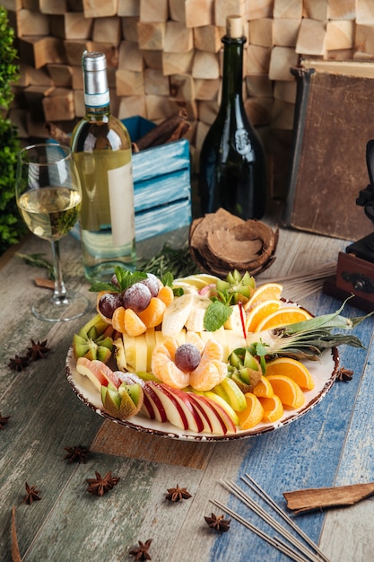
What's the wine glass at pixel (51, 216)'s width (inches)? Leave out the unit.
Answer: 2.7
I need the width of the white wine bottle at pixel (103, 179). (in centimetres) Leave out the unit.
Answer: 6.6
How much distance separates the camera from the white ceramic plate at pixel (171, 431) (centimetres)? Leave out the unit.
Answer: 109.6
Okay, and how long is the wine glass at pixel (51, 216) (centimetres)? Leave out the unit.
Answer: 21.4
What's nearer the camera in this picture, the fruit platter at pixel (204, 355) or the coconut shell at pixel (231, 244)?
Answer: fruit platter
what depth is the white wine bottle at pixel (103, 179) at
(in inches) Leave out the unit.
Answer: 53.6
